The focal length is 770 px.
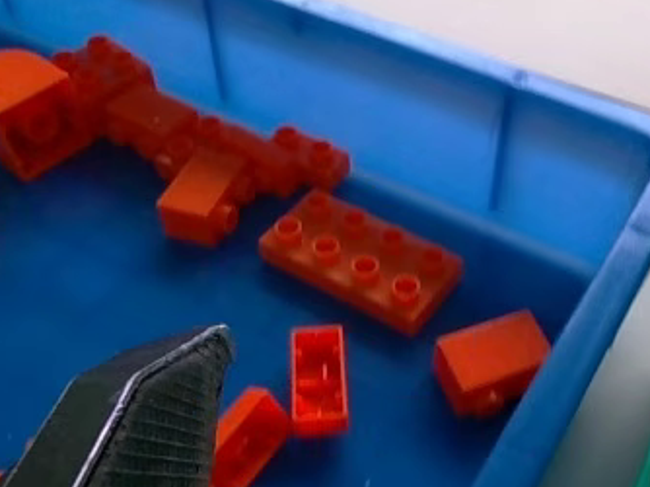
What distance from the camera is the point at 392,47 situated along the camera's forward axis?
0.24 m

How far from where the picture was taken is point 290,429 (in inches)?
8.48

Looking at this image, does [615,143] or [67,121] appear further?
[67,121]

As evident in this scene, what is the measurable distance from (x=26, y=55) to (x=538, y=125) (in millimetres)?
194

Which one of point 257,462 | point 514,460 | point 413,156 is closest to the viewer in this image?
point 514,460

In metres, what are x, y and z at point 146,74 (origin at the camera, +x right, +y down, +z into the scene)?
(-0.068, -0.065, 0.314)

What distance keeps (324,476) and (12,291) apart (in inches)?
4.88

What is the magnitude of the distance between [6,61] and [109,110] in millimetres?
41

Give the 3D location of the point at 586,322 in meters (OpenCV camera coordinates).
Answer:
(0.060, 0.018, 0.169)

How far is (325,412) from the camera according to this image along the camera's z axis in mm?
214

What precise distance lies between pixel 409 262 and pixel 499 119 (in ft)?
0.17

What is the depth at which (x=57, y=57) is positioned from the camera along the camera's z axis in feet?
1.04

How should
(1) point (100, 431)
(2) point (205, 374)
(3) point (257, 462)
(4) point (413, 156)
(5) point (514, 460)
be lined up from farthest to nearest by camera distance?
(4) point (413, 156)
(3) point (257, 462)
(5) point (514, 460)
(2) point (205, 374)
(1) point (100, 431)

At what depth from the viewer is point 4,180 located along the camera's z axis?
303 millimetres

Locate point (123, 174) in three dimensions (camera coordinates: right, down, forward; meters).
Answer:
(-0.074, -0.025, 0.302)

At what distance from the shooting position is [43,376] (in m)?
0.24

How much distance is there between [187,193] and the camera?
0.27m

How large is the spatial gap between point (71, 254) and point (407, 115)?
0.12 metres

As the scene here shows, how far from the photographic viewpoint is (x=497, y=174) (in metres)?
0.25

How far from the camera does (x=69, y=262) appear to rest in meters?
0.27

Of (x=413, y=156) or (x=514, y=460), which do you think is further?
(x=413, y=156)

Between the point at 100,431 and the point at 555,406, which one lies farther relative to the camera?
the point at 555,406
